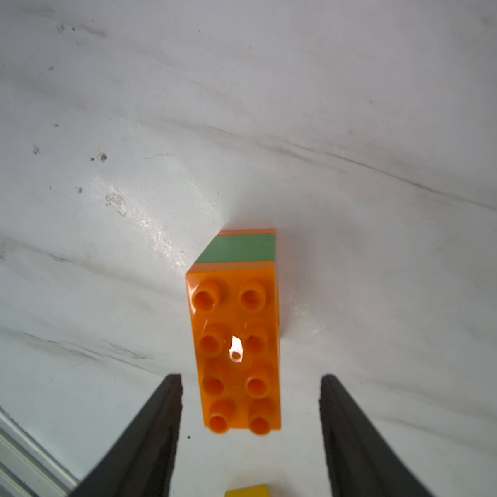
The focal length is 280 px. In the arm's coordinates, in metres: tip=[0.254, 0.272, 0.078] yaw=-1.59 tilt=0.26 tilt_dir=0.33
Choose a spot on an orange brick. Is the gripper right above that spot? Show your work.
Orange brick: at (236, 327)
Spot straight below the gripper: (252, 387)
Offset right in the image ≈ -0.006 m
Offset up in the image ≈ 0.020 m
Image right, in the arm's axes = (cos(yaw), sin(yaw)) = (cos(-1.59), sin(-1.59)) = (-0.019, -1.000)
Image up, in the arm's axes = (-sin(yaw), cos(yaw)) = (1.000, -0.019)
Move = offset right × image right + offset up × image up = -0.006 × (-0.019, -1.000) + 0.020 × (1.000, -0.019) = (0.020, 0.006) m
New position = tip + move = (0.254, 0.272) + (0.020, 0.006) = (0.274, 0.278) m
Distance to move = √(0.020² + 0.006²) = 0.021 m
Lined up (within 0.02 m)? 0.021 ≥ 0.02, so no
